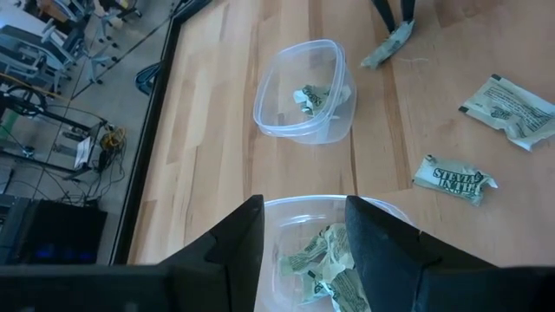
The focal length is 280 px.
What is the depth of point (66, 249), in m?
2.13
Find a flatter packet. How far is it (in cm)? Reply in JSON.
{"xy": [512, 109], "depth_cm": 18.3}
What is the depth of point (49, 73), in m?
3.64
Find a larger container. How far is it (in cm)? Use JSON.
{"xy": [309, 64], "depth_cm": 32.2}
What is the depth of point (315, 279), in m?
0.21
